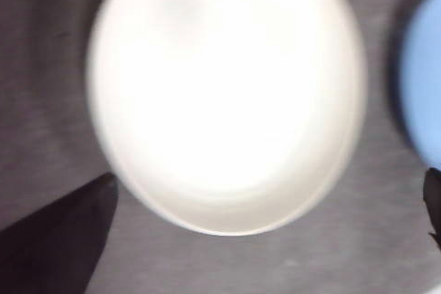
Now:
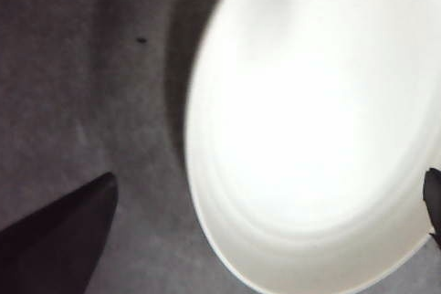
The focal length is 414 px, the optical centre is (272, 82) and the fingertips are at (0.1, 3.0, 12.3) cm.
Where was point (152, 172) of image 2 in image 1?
[76, 129]
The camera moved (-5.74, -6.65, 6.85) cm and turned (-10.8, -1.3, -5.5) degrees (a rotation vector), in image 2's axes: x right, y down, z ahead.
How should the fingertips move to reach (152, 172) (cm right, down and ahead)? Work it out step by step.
In image 1: (76, 129)
Lens distortion: small
With the camera's turn undone = (76, 129) rotated by (10.8, 1.3, 5.5) degrees = (87, 32)
Shift in y = 32 - 172 = -140 px
Pixels from centre = 32 - 82 = -50 px
Depth = (focal length · move down - pixels from centre · move ahead) / shift = (414 · (-6.65) - (-50) · 6.85) / (-140) = (-2753.1 - (-342.5)) / (-140) = -2410.6 / (-140) = 17.2 cm
Right of the camera = (x - centre x) · depth / focal length = (152 - 272) · 17.2 / 414 = -5.0 cm
Down from the camera = (y - centre y) · depth / focal length = (172 - 82) · 17.2 / 414 = 3.7 cm
Offset = (right, down, depth) - fingertips = (-5.0, 3.7, 17.2) - (0.1, 3.0, 12.3) = (-5.1, 0.7, 4.9) cm
Between the fingers? no
